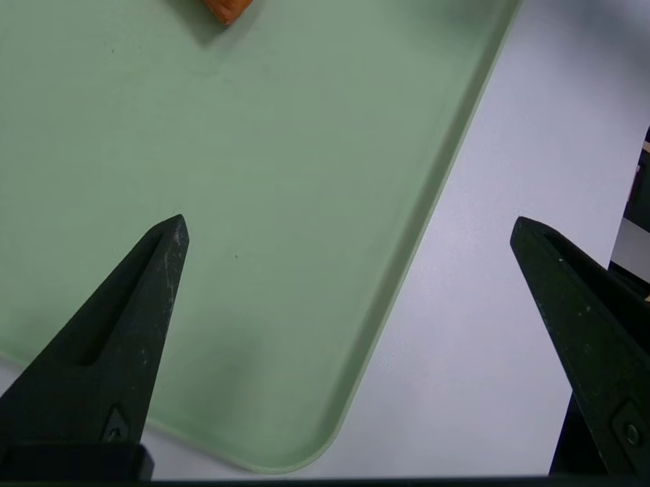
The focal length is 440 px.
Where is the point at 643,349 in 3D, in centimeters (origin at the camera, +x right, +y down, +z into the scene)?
(6.0, 2.0, 8.2)

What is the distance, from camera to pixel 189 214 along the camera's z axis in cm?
23.0

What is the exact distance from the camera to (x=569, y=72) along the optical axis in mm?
328

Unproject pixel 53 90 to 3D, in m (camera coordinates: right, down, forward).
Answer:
(-0.140, -0.079, 0.221)

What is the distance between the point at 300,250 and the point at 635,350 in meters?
0.181

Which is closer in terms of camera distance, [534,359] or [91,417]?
[91,417]

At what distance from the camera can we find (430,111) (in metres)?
0.285

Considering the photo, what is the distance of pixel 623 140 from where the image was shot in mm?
332

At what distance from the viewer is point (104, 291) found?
88mm

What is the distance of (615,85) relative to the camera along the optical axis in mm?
340

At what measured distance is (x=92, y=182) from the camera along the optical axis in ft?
0.719

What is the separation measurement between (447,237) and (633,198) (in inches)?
12.42

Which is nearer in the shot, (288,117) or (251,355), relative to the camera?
(251,355)

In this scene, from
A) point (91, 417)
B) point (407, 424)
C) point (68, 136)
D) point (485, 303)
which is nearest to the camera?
point (91, 417)

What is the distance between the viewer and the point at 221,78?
0.248 metres

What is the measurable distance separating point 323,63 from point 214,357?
0.604 feet

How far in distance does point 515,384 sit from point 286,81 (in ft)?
0.760

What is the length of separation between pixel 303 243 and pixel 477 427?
15.0 cm

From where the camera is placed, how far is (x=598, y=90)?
33.3cm

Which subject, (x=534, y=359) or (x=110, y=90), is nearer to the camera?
(x=110, y=90)

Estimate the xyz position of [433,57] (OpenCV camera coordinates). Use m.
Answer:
(0.073, -0.125, 0.293)

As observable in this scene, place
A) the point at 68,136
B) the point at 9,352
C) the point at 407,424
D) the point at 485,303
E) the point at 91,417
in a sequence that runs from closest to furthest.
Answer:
the point at 91,417 → the point at 9,352 → the point at 68,136 → the point at 407,424 → the point at 485,303

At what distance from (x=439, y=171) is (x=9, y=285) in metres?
0.243
